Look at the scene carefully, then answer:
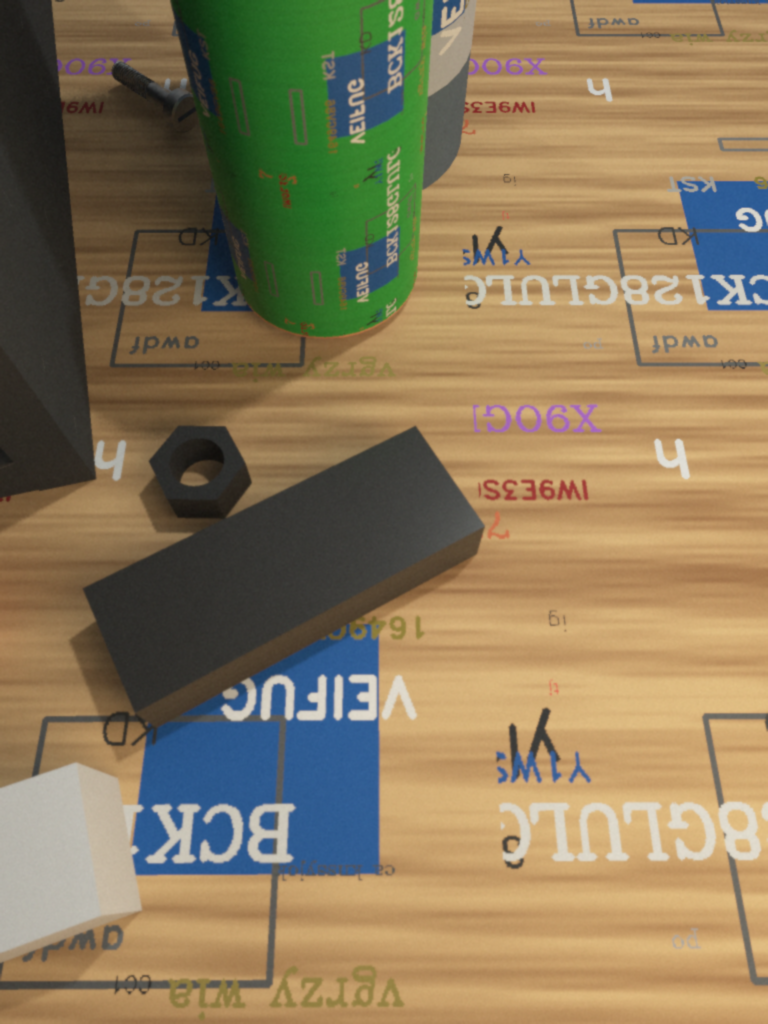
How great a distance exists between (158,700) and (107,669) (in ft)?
0.108

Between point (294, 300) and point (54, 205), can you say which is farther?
point (54, 205)

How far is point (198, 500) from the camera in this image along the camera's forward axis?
0.225 meters

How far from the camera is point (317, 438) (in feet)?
0.819

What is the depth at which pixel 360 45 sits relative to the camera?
17.4cm

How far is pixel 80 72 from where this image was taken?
33.1 cm

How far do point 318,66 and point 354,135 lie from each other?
0.070ft

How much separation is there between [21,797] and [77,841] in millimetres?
17

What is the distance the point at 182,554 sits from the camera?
8.23 inches

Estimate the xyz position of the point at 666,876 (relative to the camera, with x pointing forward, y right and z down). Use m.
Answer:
(0.193, 0.072, 0.093)

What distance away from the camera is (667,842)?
0.197 m

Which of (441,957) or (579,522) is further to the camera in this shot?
(579,522)

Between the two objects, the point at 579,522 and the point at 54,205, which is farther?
the point at 54,205

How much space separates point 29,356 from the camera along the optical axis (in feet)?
0.663

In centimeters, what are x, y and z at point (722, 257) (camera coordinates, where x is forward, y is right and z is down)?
(28.5, 12.7, -9.6)

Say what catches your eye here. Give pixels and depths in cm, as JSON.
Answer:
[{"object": "nut", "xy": [192, 452], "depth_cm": 24.0}]

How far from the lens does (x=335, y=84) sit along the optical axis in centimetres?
18.0

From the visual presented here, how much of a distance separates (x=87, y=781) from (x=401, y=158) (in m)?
0.181
